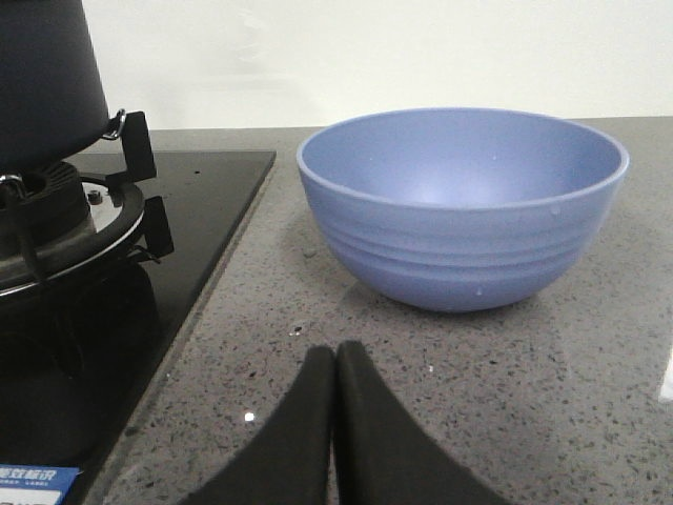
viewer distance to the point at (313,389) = 91 millimeters.
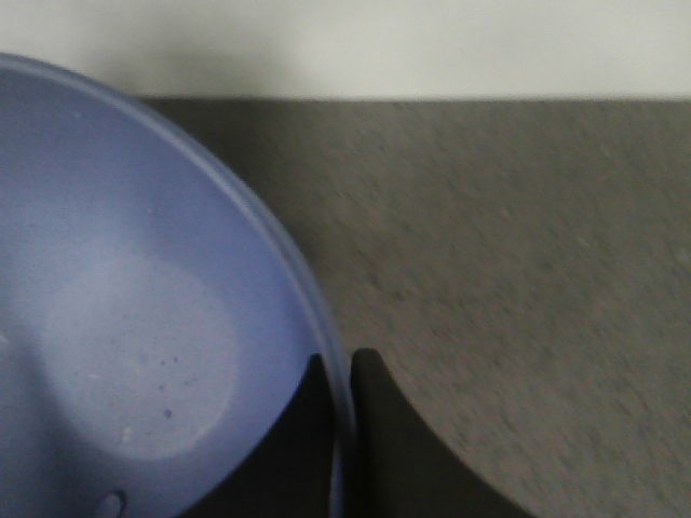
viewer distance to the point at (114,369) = 152 millimeters.
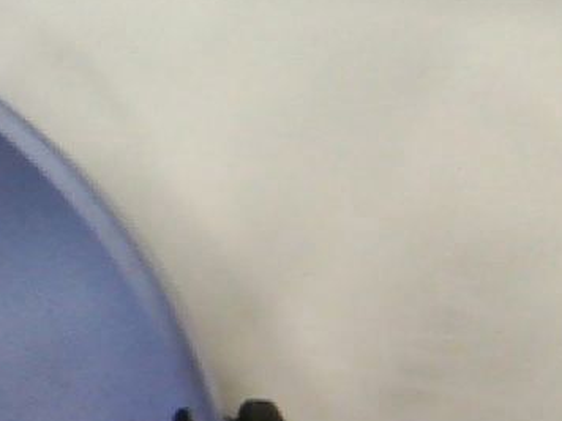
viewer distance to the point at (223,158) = 332 millimeters.
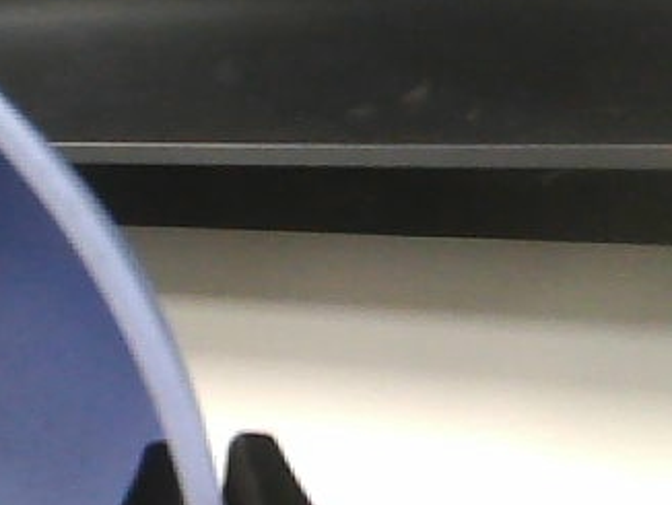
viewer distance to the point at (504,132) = 320 millimeters.
